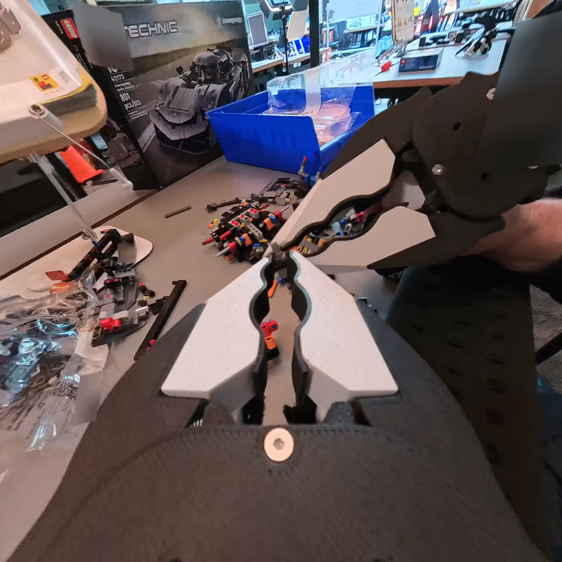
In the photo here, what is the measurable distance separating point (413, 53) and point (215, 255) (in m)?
2.012

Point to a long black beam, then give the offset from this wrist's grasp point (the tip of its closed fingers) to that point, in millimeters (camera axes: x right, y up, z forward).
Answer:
(164, 316), offset (-124, -53, 98)

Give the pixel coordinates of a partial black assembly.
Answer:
(106, 258)

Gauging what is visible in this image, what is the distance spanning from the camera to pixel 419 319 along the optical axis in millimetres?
194

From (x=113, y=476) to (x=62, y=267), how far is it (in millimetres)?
422

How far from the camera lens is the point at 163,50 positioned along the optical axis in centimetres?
43.6

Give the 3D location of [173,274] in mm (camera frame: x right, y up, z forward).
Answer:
(-141, 9, 308)

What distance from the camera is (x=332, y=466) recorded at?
4.6 cm

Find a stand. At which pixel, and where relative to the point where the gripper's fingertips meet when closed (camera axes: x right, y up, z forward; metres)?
(82,122), offset (-0.219, 0.160, 0.108)

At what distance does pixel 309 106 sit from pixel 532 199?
21.83 inches

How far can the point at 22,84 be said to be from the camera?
0.745 feet

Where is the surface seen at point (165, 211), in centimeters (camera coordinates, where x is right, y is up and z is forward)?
(-21.5, 13.0, 43.9)

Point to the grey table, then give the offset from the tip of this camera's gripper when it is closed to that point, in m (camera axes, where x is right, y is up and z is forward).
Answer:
(188, 261), offset (-0.127, 0.011, 0.172)

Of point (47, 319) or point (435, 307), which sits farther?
point (47, 319)

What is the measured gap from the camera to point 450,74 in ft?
3.875

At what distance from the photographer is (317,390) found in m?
0.069

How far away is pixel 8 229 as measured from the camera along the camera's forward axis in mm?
948

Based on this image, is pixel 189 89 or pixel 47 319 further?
pixel 189 89

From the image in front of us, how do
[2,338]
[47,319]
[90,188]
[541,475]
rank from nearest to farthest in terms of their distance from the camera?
[541,475], [2,338], [47,319], [90,188]

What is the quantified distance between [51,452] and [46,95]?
32.4cm

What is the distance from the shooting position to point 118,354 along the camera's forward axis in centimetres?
23.3

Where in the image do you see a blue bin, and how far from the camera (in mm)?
(273, 130), 430 mm
